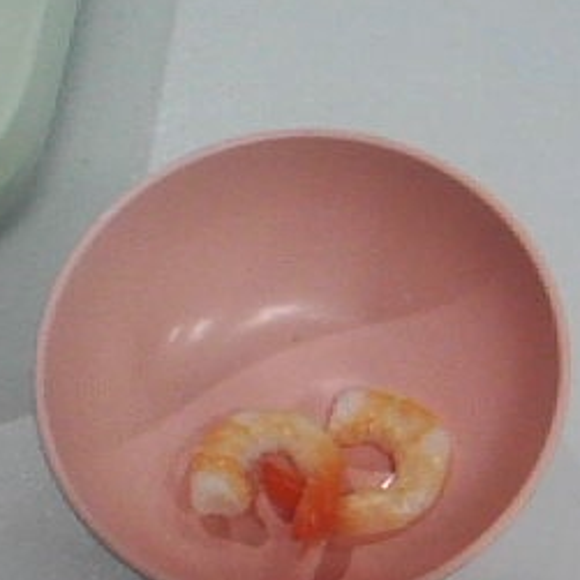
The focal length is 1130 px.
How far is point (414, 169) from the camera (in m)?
0.31
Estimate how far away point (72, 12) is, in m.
0.36
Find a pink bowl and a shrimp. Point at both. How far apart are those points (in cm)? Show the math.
Pink bowl: at (283, 271), depth ≈ 33.8 cm
Shrimp: at (370, 417), depth ≈ 32.7 cm
Offset in the image plane ≈ 5.0 cm
Depth offset = 33.8 - 32.7 = 1.1 cm
Total distance = √(offset in the image plane² + depth offset²) = √(5.0² + 1.1²) = 5.1 cm
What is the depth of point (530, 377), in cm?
29.8
